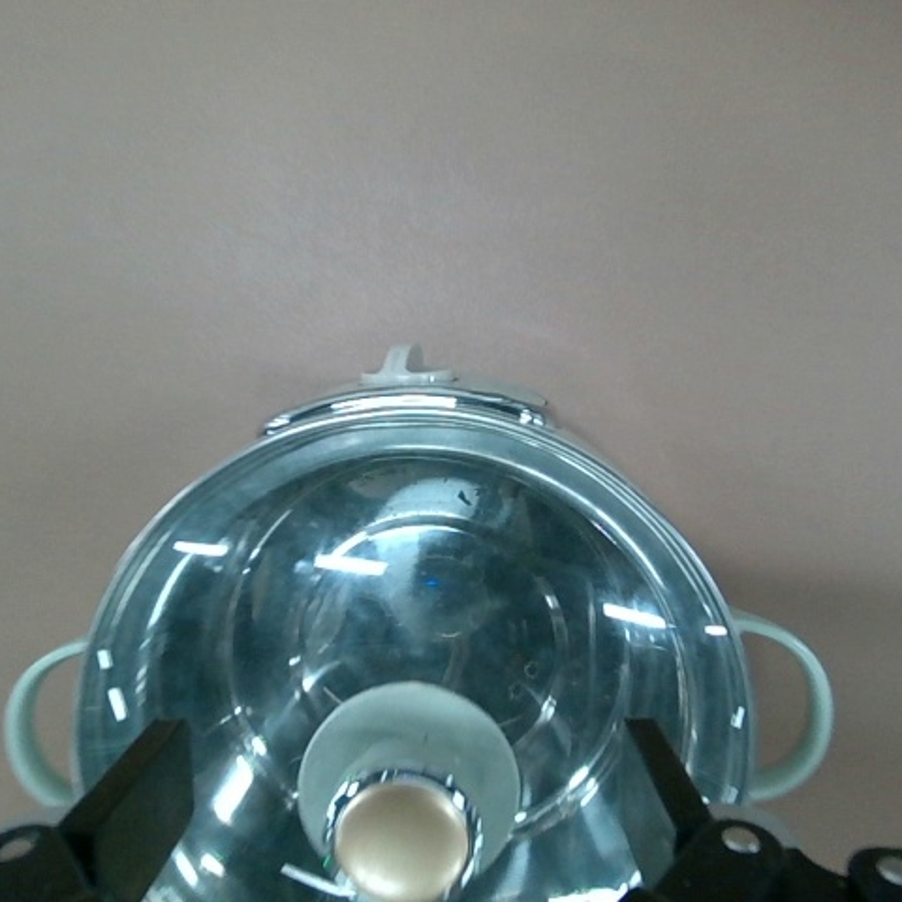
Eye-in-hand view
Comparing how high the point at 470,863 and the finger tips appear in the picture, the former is lower.
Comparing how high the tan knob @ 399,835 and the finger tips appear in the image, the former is lower.
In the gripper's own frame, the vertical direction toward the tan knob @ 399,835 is down.
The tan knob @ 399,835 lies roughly 5.6 centimeters from the fingertips.
